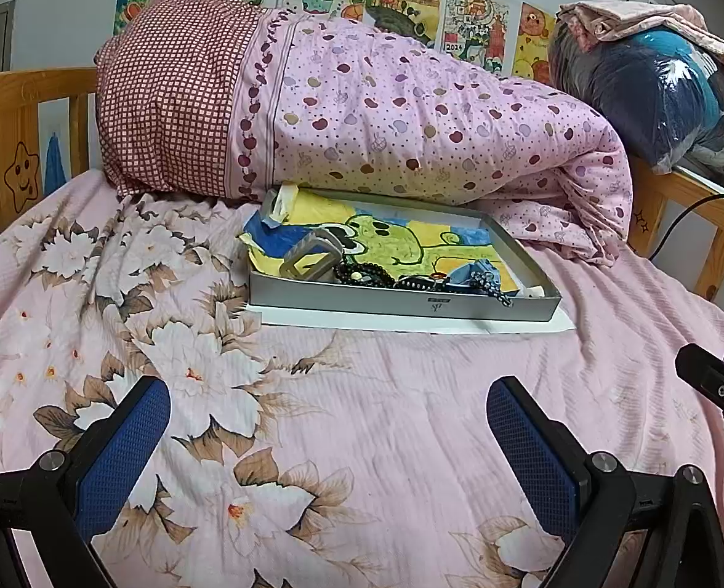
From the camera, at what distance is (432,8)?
98.7 centimetres

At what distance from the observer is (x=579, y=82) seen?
26.66 inches

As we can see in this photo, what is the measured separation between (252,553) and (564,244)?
1.988 ft

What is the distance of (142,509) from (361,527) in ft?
0.39

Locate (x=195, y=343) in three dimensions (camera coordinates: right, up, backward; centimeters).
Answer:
(-13.2, -4.1, -28.0)

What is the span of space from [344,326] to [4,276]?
32.8 cm

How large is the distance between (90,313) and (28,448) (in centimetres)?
14.1

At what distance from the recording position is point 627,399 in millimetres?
295

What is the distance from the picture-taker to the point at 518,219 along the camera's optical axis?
0.60 meters

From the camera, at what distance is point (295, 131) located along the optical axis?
451mm

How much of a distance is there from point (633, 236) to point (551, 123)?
13.40 inches

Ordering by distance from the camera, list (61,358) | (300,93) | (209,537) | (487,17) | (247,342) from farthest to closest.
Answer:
(487,17), (300,93), (247,342), (61,358), (209,537)

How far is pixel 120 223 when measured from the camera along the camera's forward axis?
41.6 cm

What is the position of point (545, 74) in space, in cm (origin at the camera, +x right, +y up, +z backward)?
(75.3, 84.2, -118.5)

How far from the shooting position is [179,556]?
0.14 meters

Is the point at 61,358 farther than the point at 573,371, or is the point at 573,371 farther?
the point at 573,371

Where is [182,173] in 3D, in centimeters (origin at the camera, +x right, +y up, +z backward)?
(-25.8, 17.3, -48.4)

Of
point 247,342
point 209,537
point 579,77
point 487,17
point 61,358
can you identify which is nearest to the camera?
point 209,537

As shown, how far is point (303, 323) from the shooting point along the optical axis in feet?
1.10

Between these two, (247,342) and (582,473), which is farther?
(247,342)

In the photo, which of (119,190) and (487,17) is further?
(487,17)

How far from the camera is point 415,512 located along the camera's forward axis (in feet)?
0.63

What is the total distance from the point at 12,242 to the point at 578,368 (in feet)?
1.93
